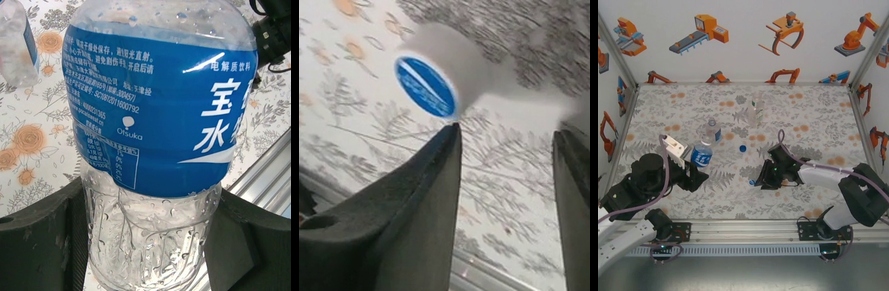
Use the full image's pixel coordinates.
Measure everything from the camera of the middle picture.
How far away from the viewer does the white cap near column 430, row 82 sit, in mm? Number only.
143
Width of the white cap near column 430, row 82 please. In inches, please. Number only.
1.2
